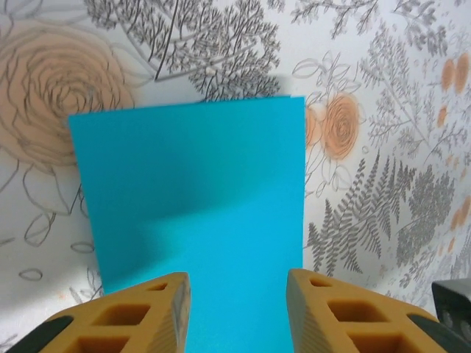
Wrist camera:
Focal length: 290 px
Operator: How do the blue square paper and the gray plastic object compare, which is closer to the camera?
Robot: the blue square paper
